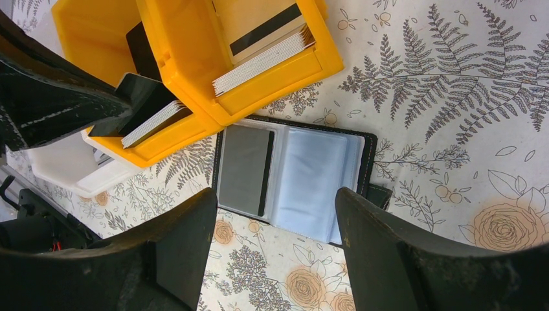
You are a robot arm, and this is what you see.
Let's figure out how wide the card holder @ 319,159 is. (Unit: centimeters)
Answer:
That'd be about 9.9 centimeters.
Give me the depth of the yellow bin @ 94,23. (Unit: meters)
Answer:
Around 0.304 meters.
